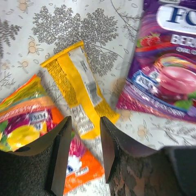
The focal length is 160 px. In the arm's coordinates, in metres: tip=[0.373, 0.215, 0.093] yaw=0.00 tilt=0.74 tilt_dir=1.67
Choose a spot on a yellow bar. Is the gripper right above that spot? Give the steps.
Yellow bar: pixel (76, 92)
Going straight down, the gripper lands at: (90, 107)
Offset right in the image ≈ -0.019 m
Offset up in the image ≈ 0.020 m
Image right, in the arm's axes = (cos(yaw), sin(yaw)) = (cos(0.00), sin(0.00)) = (1.000, 0.000)
Image up, in the arm's axes = (-sin(yaw), cos(yaw)) = (0.000, 1.000)
Move = offset right × image right + offset up × image up = -0.019 × (1.000, 0.000) + 0.020 × (0.000, 1.000) = (-0.019, 0.020) m
Target = tip + move = (0.373, 0.215) + (-0.019, 0.020) = (0.354, 0.235) m
Distance to move = √((-0.019)² + 0.020²) = 0.028 m
Lined up (within 0.02 m)? 0.028 ≥ 0.02, so no
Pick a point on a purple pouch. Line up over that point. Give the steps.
Purple pouch: pixel (174, 69)
Going straight down, the gripper lands at: (90, 107)
Offset right in the image ≈ 0.103 m
Offset up in the image ≈ 0.049 m
Image right, in the arm's axes = (cos(yaw), sin(yaw)) = (cos(0.00), sin(0.00)) = (1.000, 0.000)
Image up, in the arm's axes = (-sin(yaw), cos(yaw)) = (0.000, 1.000)
Move = offset right × image right + offset up × image up = 0.103 × (1.000, 0.000) + 0.049 × (0.000, 1.000) = (0.103, 0.049) m
Target = tip + move = (0.373, 0.215) + (0.103, 0.049) = (0.476, 0.264) m
Distance to move = √(0.103² + 0.049²) = 0.114 m
Already lined up (within 0.02 m)? 0.114 ≥ 0.02, so no
